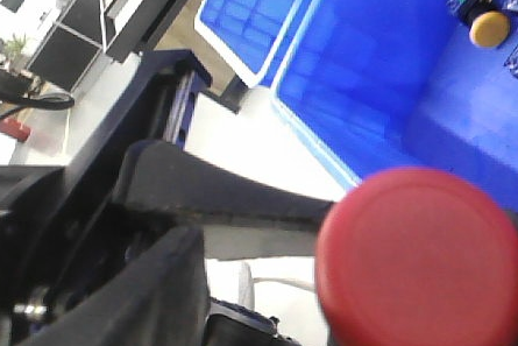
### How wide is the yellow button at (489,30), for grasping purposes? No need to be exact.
37 millimeters.

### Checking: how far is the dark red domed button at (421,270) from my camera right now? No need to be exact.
96 millimeters.

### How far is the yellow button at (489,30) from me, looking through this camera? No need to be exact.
541 millimeters.

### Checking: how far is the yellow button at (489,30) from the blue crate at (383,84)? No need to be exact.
122 millimeters.

